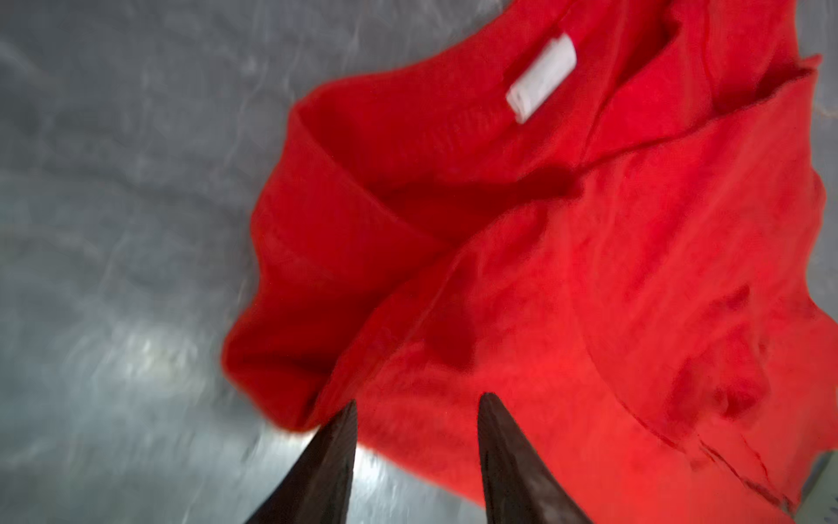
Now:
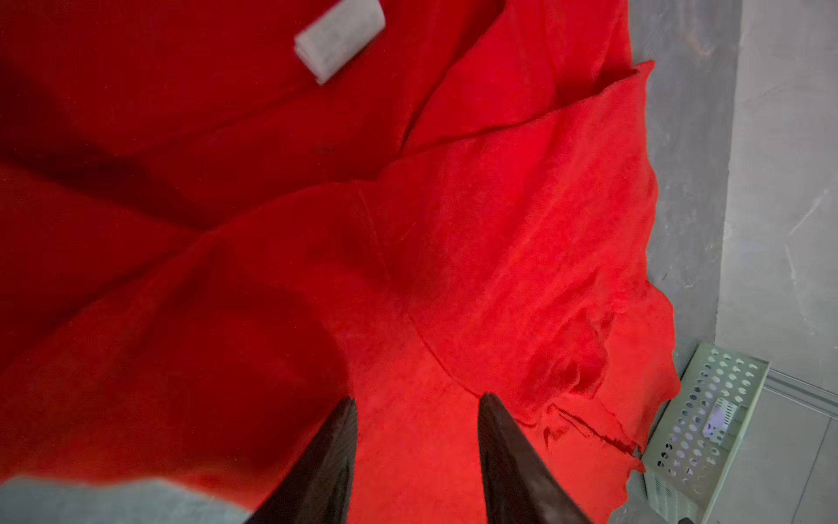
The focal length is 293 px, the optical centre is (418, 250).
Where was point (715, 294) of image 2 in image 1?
out of view
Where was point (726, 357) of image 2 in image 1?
out of view
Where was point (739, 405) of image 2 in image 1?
out of view
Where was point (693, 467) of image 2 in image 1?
out of view
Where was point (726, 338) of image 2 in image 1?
out of view
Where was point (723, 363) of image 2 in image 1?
out of view
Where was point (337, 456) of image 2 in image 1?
on the gripper
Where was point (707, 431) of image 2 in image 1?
out of view
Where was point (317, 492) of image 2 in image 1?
on the gripper
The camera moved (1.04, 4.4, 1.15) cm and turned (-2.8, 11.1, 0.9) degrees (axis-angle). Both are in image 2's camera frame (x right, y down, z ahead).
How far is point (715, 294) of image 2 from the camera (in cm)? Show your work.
Match in image 1: out of view, so can't triangulate
Estimated depth ≈ 50.1 cm
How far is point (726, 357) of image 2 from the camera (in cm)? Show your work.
Match in image 1: out of view, so can't triangulate
Estimated depth ≈ 49.1 cm
